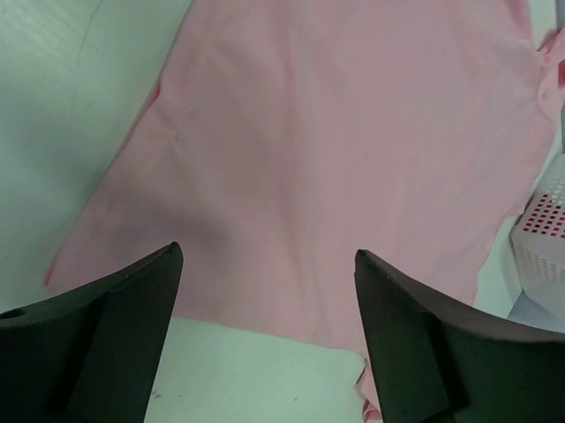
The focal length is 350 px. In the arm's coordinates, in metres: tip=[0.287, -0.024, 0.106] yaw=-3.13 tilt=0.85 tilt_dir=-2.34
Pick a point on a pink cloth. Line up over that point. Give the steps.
Pink cloth: pixel (314, 131)
Spot straight below the gripper: (180, 203)
Gap right in the image ≈ 0.108 m
Gap up in the image ≈ 0.041 m
Image right, in the arm's axes = (cos(yaw), sin(yaw)) = (cos(-3.13), sin(-3.13)) = (-1.000, -0.012)
Image up, in the arm's axes = (-sin(yaw), cos(yaw)) = (0.012, -1.000)
Move = gap right * image right + gap up * image up = 0.108 * (-1.000, -0.012) + 0.041 * (0.012, -1.000) = (-0.108, -0.042) m
New position = tip + move = (0.287, -0.024) + (-0.108, -0.042) = (0.179, -0.066) m
Distance to move = sqrt((-0.108)^2 + (-0.042)^2) = 0.116 m
Lined up before the move (within 0.02 m)? 0.116 >= 0.02, so no
